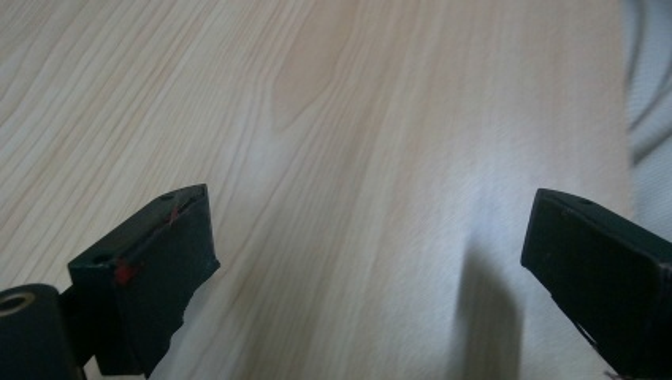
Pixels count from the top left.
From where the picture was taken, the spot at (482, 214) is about 112 millimetres away.
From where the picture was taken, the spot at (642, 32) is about 165 millimetres away.
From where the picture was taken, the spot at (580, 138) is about 124 millimetres away.
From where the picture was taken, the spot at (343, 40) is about 149 millimetres away.
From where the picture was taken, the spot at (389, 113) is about 131 millimetres away.
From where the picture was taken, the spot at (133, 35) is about 156 millimetres away.
